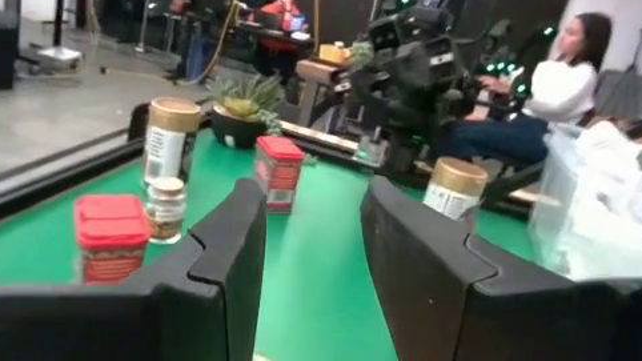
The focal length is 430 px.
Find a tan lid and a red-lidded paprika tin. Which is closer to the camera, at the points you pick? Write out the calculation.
Tan lid: at (461, 176), depth ~ 50.7 cm
Red-lidded paprika tin: at (112, 223), depth ~ 30.6 cm
Compare the depths: 30.6 < 50.7
Answer: red-lidded paprika tin
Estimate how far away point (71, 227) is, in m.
0.432
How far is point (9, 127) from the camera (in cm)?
305.3
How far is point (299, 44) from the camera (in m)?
4.066
